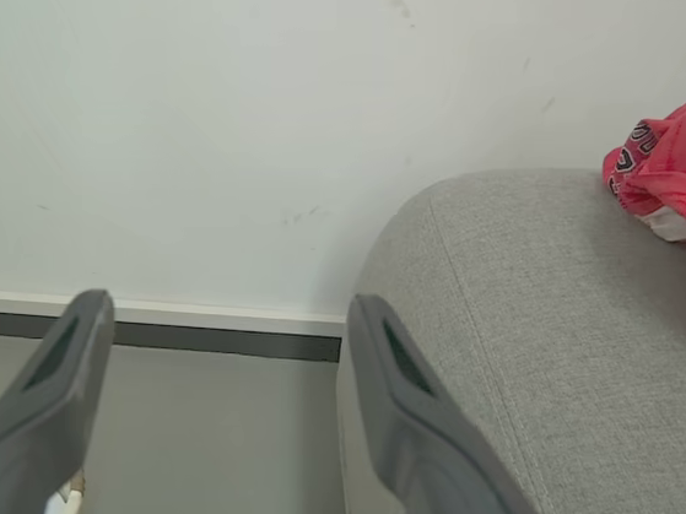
[request] what is distance of the spot at pixel (428, 467) to the camera
Answer in inches. Tell me briefly.
[reply] It's about 3.0 inches away.
[request] what is distance of the spot at pixel (567, 314) to the camera
Answer in inches. Tell me briefly.
[reply] It's about 13.2 inches away.
[request] what is distance of the spot at pixel (101, 122) to the camera
Answer in inches. Tell me briefly.
[reply] It's about 22.9 inches away.
[request] what is distance of the spot at pixel (171, 34) to the camera
Answer in inches. Tell me briefly.
[reply] It's about 21.4 inches away.
[request] what is distance of the spot at pixel (44, 216) to the camera
Answer in inches. Tell me briefly.
[reply] It's about 25.0 inches away.
[request] what is distance of the spot at pixel (17, 11) to the camera
Answer in inches. Tell me briefly.
[reply] It's about 20.4 inches away.
[request] Q: distance between the spot at pixel (17, 11) and the spot at pixel (101, 122)? Answer in inches. Tell me briefly.
[reply] Around 5.0 inches, point to point.
